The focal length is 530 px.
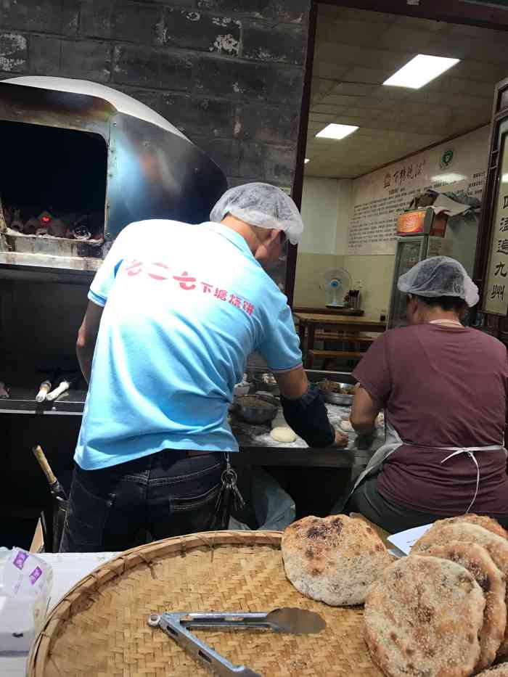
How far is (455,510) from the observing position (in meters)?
1.95

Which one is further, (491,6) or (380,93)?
(380,93)

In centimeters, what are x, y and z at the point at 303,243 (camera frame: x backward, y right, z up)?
(-1210, 114, 218)

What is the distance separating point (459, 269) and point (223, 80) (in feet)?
5.54

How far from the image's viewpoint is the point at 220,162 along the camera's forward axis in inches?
117

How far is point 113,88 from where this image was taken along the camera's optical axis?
2.82m

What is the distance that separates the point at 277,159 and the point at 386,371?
1.55 m

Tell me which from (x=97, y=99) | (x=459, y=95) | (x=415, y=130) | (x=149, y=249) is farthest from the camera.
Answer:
(x=415, y=130)

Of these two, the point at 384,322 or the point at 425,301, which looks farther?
the point at 384,322

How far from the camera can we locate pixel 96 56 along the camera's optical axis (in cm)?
278

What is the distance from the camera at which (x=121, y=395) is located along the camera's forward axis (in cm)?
142

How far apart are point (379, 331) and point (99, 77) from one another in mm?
6319

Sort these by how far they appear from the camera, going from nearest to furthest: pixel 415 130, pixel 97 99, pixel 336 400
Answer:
pixel 97 99 → pixel 336 400 → pixel 415 130

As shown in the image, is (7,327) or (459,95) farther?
(459,95)

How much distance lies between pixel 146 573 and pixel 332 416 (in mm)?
1706

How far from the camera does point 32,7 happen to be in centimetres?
270

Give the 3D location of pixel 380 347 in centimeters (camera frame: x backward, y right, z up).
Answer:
(-210, 50, -4)

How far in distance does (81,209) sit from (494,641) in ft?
8.74

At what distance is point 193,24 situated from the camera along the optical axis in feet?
9.29

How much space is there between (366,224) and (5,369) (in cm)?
921

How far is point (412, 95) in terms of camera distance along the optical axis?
19.3 ft

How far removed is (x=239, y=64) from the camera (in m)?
2.90

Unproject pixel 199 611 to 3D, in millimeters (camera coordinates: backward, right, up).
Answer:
(-879, -90, -455)
